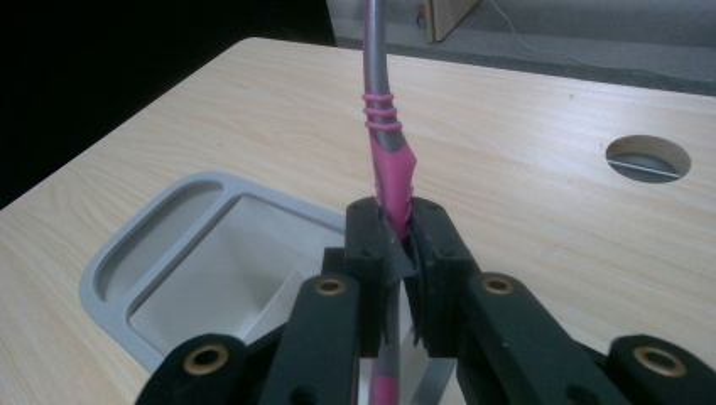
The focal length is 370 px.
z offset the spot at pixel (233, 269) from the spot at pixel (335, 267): 10 cm
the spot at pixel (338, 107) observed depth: 39 cm
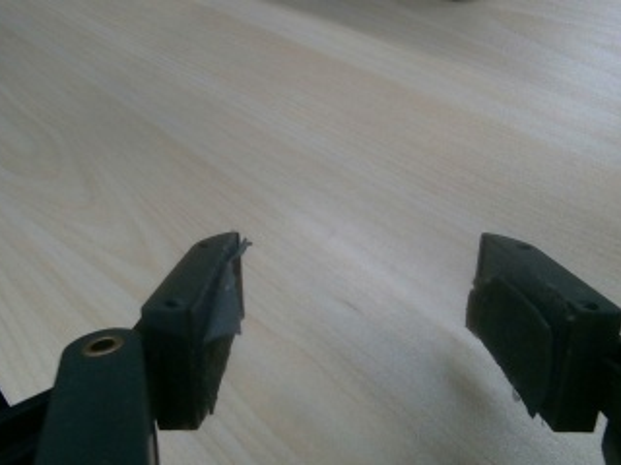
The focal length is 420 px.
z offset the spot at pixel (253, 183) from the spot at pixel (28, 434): 11 cm
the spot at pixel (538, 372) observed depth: 7 cm
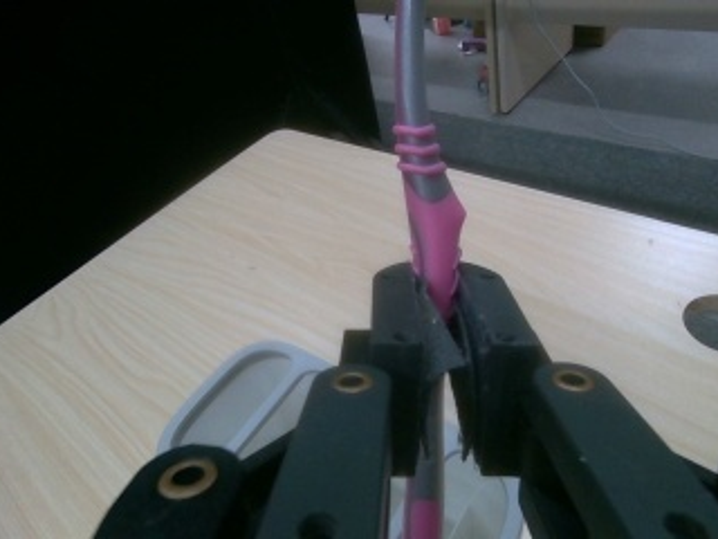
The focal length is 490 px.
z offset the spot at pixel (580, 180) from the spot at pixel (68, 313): 95 cm
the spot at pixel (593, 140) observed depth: 151 cm
